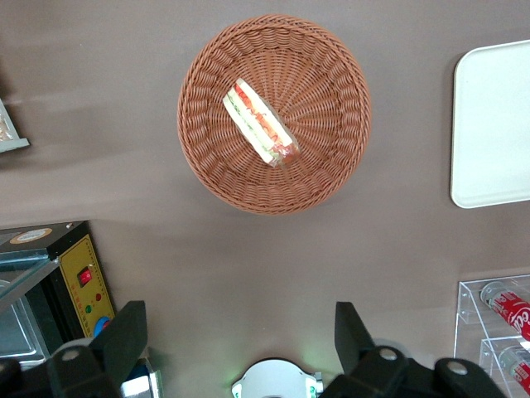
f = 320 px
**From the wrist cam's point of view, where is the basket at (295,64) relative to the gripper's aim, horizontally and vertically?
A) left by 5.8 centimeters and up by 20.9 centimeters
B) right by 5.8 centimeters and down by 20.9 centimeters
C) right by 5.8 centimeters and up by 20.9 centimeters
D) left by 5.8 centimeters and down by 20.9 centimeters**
C)

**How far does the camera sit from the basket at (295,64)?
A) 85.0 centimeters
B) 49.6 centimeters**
B)

